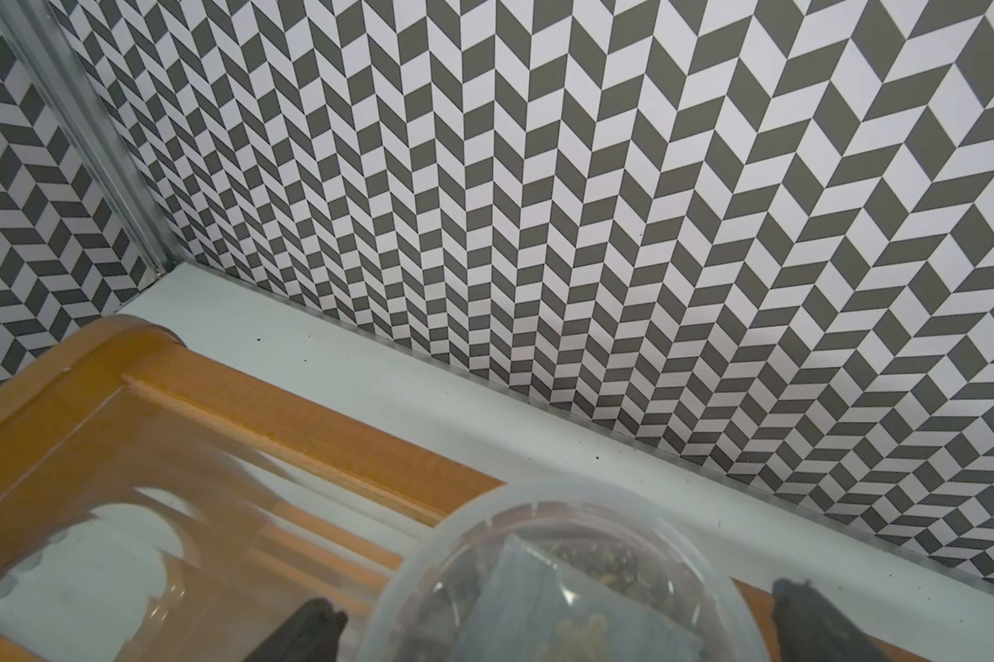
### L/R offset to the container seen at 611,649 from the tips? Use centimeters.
right by 1.1 centimeters

